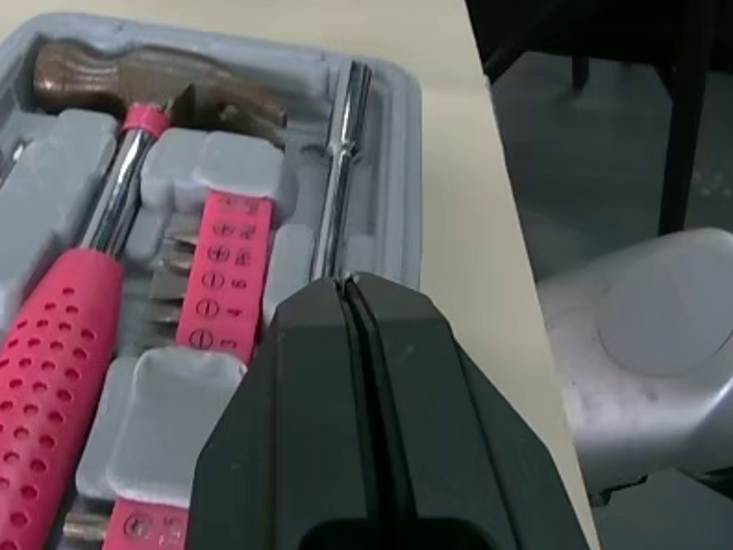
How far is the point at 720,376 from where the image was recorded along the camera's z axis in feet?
0.88

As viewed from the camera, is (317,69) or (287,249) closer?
(287,249)

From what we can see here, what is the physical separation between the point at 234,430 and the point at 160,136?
0.14 m

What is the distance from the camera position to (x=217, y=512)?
0.06 m

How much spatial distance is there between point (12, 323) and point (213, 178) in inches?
2.25

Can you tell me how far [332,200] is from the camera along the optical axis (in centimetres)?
18.1

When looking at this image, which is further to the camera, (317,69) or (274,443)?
(317,69)

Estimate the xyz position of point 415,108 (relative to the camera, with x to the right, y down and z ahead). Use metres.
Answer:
(0.013, -0.046, 0.203)

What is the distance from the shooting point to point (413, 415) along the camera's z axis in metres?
0.07

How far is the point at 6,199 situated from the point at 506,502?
0.464ft

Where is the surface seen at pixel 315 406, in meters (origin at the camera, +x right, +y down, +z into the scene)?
(-0.005, 0.012, 0.067)

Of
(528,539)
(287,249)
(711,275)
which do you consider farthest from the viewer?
(711,275)

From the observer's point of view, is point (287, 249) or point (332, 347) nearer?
point (332, 347)

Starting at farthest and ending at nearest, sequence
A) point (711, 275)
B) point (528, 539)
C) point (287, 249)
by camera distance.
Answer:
1. point (711, 275)
2. point (287, 249)
3. point (528, 539)

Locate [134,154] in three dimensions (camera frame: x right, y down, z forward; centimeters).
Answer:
(-5.9, -3.0, 17.9)

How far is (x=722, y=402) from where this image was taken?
26.9 centimetres

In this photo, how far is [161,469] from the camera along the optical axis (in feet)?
0.41

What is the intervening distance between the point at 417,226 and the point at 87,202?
0.08 m

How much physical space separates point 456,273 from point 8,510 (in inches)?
4.58

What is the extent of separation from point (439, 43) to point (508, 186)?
74mm

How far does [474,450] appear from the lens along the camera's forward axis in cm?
6.5

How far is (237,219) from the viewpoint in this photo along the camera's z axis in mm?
167

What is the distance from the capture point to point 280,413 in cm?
6.6
